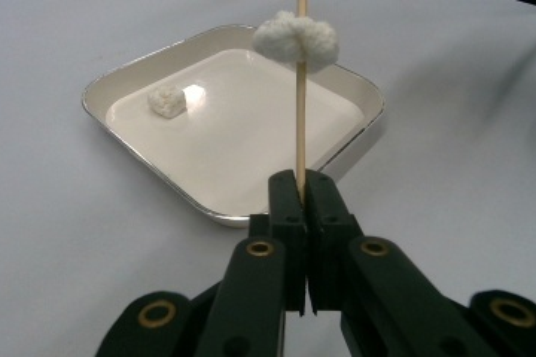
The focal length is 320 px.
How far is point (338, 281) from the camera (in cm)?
7.6
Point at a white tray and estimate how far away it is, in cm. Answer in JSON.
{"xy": [213, 150], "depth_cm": 19.3}
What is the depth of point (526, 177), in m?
0.196
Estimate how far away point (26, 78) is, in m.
0.231
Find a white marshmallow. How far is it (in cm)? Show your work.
Location: (166, 98)
Endpoints: (148, 102), (185, 102)
Size in the image = 185 − 148 = 37 px
Real size ≈ 2.3 cm
Distance = focal length × real size ÷ size in the image = 320 × 2.3 ÷ 37 = 19.9 cm
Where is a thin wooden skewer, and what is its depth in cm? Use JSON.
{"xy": [301, 67], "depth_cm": 10.4}
